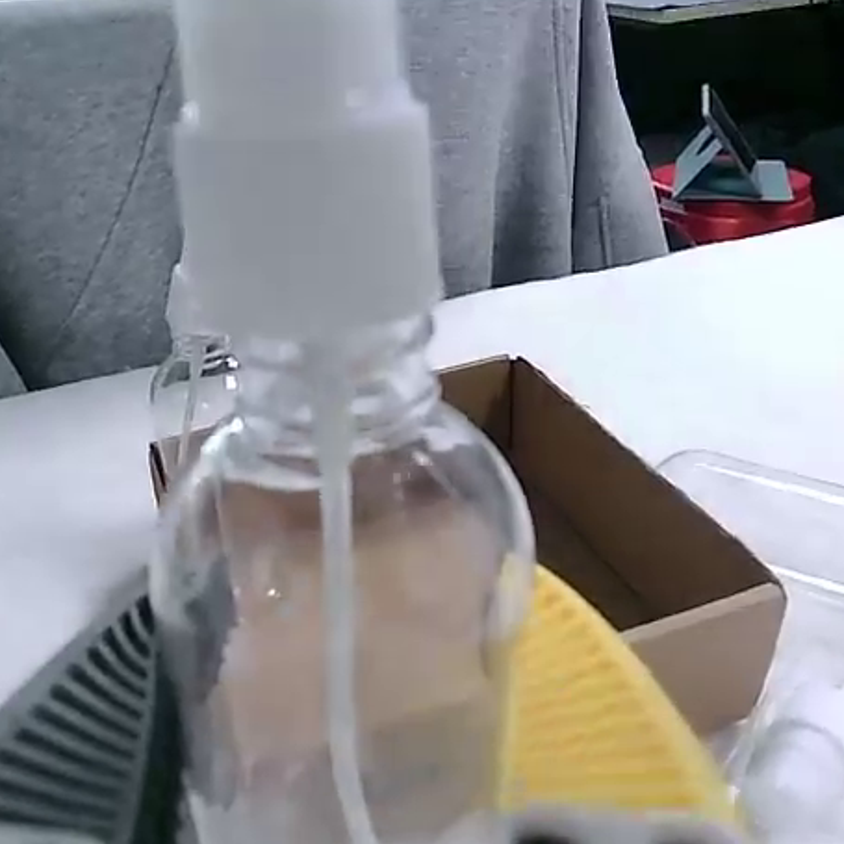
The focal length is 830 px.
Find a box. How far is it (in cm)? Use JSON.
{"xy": [650, 535], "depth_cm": 27.4}
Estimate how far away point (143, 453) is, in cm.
40.0
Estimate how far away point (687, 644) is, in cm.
21.7
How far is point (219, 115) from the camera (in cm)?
7.4
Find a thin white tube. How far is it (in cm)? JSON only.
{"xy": [332, 392], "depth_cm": 8.3}
